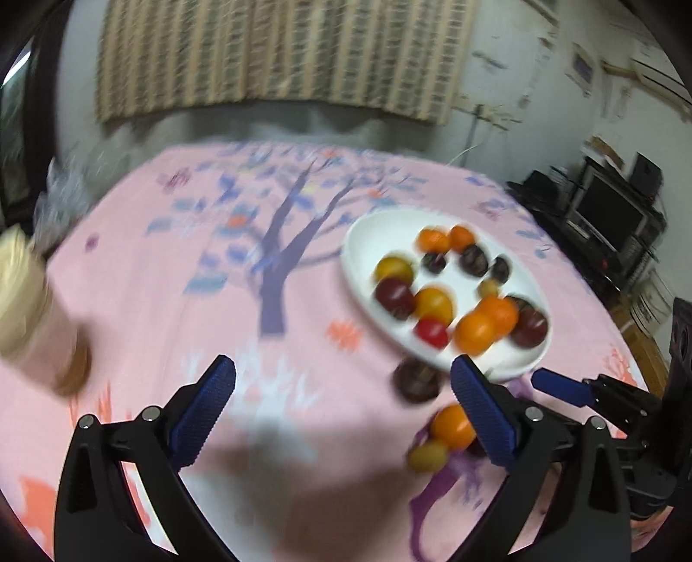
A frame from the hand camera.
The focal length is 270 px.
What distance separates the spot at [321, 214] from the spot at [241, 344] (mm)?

about 221 millimeters

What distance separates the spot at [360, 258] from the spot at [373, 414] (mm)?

about 158 millimeters

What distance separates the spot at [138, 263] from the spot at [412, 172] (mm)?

about 560 millimeters

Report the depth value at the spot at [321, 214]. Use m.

about 0.36 meters

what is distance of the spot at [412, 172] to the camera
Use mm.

about 561 millimeters

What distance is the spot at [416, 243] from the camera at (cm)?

about 32 centimeters

